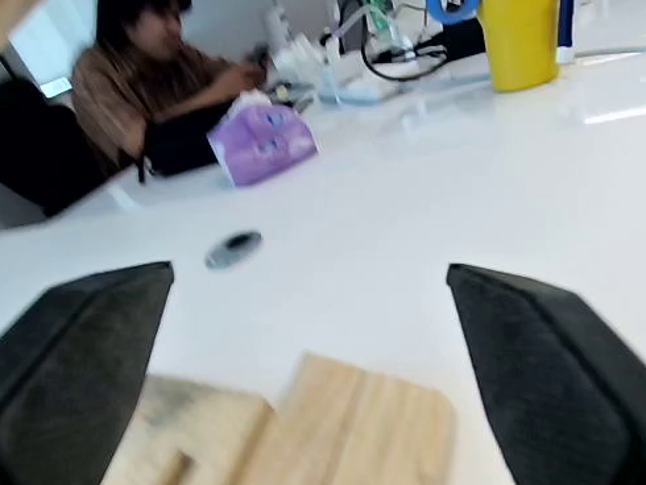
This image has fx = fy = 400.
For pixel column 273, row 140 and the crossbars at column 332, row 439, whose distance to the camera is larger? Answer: Pixel column 273, row 140.
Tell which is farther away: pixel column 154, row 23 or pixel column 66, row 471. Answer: Pixel column 154, row 23.
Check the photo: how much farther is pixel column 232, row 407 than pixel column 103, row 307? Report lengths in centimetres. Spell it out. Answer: Eleven centimetres.
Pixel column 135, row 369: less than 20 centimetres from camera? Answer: Yes.
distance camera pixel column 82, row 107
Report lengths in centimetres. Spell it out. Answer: One hundred three centimetres.
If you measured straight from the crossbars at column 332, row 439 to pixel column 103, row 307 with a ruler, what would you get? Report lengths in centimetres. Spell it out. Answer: Eleven centimetres.
